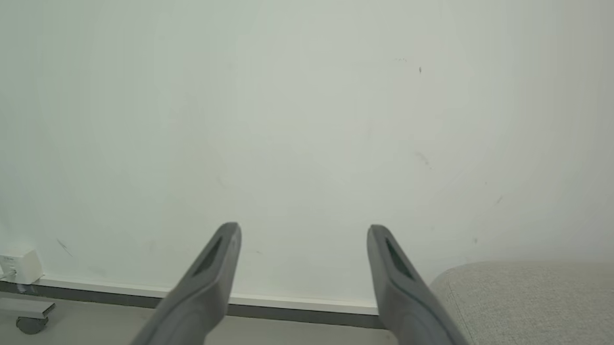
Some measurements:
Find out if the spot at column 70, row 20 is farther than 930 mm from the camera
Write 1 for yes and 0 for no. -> 0
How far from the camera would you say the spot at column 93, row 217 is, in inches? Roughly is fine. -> It's 31 in away.
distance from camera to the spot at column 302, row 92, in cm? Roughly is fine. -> I'd estimate 64 cm.
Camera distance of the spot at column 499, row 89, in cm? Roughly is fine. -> Its depth is about 59 cm.
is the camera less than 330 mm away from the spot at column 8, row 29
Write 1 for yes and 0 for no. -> 0
